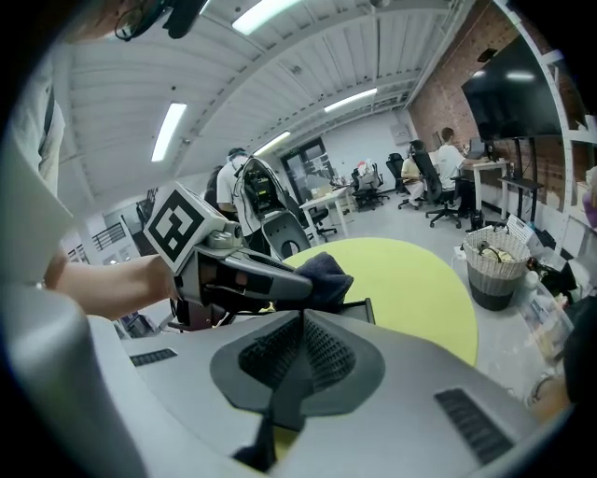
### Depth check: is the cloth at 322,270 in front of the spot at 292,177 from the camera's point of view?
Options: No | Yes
Yes

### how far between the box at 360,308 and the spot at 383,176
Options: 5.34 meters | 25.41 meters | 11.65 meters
5.34 meters

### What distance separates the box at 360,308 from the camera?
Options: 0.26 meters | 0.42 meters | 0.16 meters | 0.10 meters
0.16 meters

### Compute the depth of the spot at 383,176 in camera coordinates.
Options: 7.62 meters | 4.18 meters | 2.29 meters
4.18 meters

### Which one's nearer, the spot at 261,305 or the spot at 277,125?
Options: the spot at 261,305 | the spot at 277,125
the spot at 261,305

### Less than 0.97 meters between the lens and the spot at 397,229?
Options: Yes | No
No

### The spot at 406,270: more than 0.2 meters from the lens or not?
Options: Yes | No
Yes

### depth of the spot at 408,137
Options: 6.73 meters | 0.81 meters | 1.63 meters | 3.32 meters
3.32 meters

